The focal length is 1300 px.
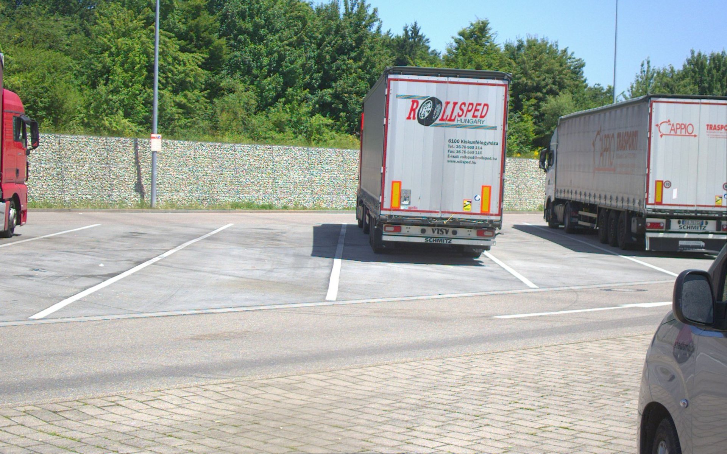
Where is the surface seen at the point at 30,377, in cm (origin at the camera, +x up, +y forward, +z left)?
(-123, 1038, 264)

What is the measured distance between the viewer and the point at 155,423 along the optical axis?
7.83m

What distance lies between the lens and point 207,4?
182 ft

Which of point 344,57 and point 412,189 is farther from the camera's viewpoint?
point 344,57

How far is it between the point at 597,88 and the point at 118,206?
3605 cm

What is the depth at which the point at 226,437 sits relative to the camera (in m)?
7.45

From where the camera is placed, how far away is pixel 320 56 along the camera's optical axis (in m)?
58.6

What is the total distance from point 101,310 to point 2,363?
17.4 ft

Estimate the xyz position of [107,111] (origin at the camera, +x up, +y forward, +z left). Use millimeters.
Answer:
(4248, 50138, 9813)

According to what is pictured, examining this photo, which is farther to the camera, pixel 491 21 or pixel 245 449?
pixel 491 21

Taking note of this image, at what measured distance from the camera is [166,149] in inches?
1883

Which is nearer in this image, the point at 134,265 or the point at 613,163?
the point at 134,265

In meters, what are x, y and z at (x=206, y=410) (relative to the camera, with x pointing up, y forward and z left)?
(-1.20, 8.31, 0.99)

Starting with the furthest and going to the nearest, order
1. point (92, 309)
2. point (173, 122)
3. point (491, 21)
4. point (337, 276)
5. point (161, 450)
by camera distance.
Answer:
1. point (491, 21)
2. point (173, 122)
3. point (337, 276)
4. point (92, 309)
5. point (161, 450)

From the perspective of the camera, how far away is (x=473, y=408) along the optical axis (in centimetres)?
869

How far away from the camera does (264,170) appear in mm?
52362

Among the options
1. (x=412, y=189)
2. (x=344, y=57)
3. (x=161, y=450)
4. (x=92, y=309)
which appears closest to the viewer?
(x=161, y=450)

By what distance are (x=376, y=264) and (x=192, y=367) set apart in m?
14.9

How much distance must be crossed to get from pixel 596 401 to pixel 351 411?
187 centimetres

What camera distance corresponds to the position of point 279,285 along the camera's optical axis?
21039 mm

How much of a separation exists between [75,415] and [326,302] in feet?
36.7

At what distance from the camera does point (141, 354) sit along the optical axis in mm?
12213

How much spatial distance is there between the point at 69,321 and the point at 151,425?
8114 mm
